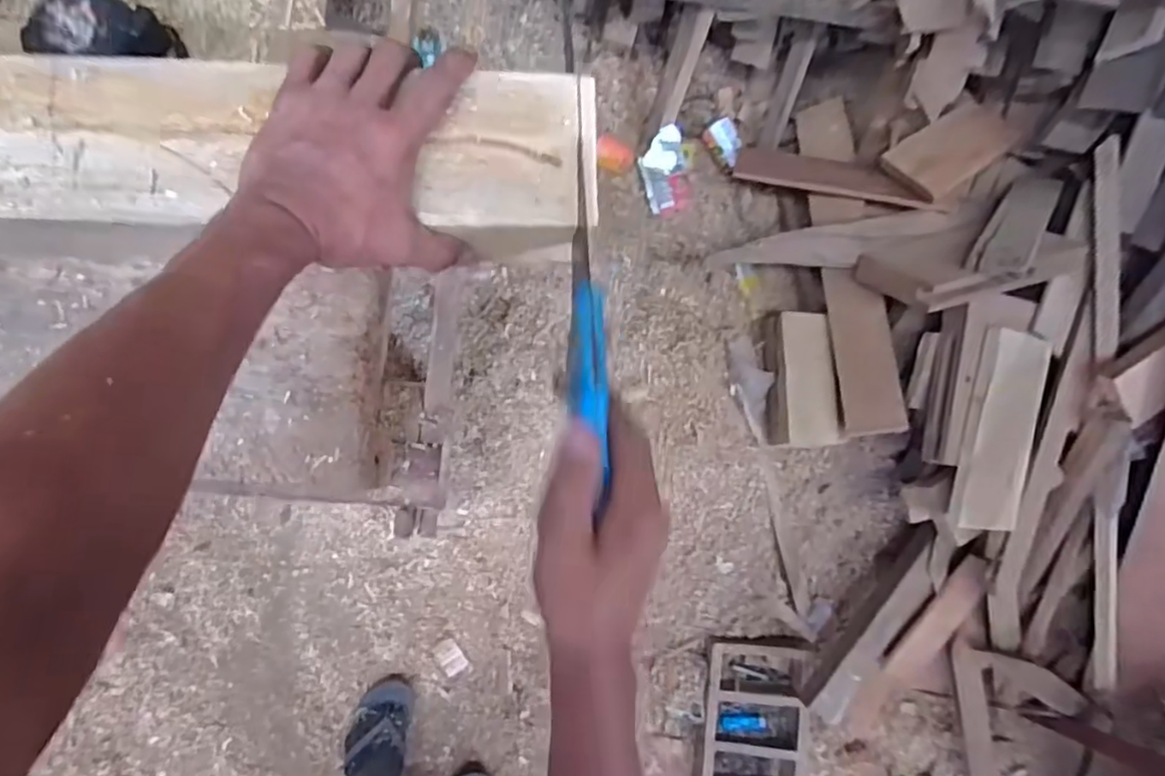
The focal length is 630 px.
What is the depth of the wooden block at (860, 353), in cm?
97.5
